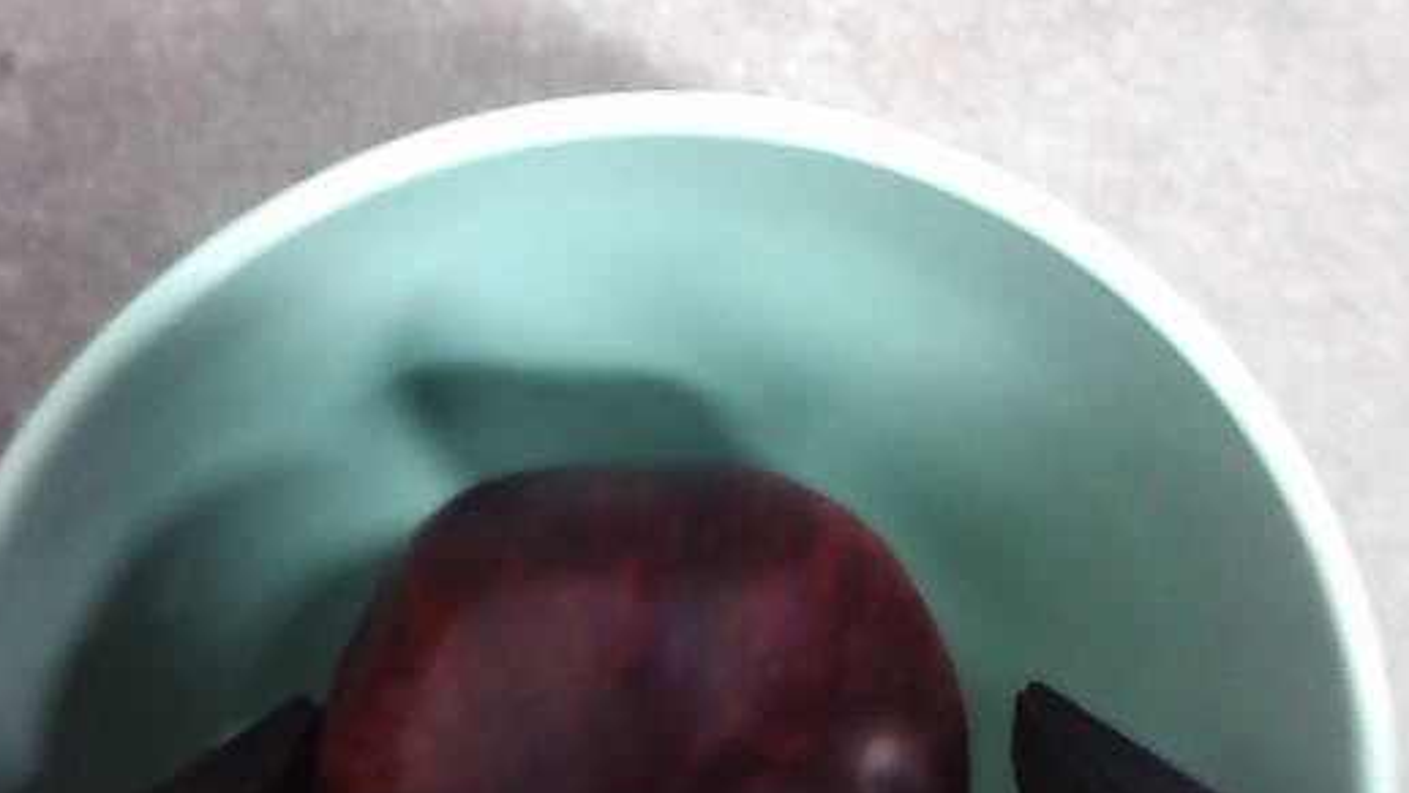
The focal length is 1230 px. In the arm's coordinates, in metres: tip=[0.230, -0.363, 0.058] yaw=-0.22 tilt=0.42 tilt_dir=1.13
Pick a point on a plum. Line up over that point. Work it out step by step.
Plum: pixel (641, 783)
Spot straight below the gripper: (684, 726)
Offset right in the picture ≈ -0.007 m
Offset up in the picture ≈ 0.002 m
Picture right, in the arm's axes = (cos(yaw), sin(yaw)) = (cos(-0.22), sin(-0.22)) = (0.976, -0.218)
Picture up, in the arm's axes = (-sin(yaw), cos(yaw)) = (0.218, 0.976)
Move = offset right × picture right + offset up × picture up = -0.007 × (0.976, -0.218) + 0.002 × (0.218, 0.976) = (-0.006, 0.003) m
Target = tip + move = (0.230, -0.363) + (-0.006, 0.003) = (0.224, -0.360) m
Length of the move = √((-0.006)² + 0.003²) = 0.007 m
Already lined up (within 0.02 m)? 0.007 < 0.02, so yes
